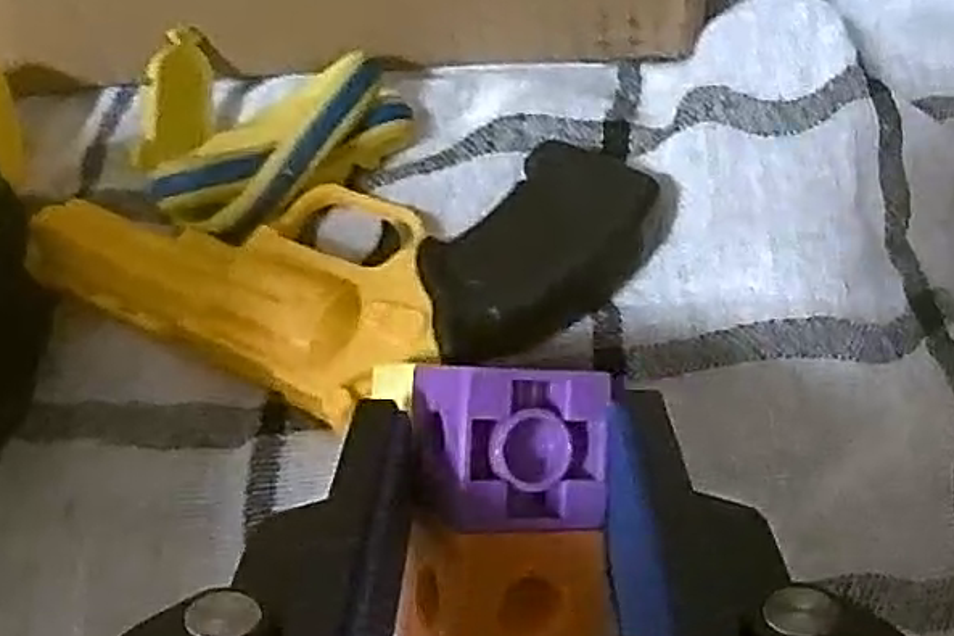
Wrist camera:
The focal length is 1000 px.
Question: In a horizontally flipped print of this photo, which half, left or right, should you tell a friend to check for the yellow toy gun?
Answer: right

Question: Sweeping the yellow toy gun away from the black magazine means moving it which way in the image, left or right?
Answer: left

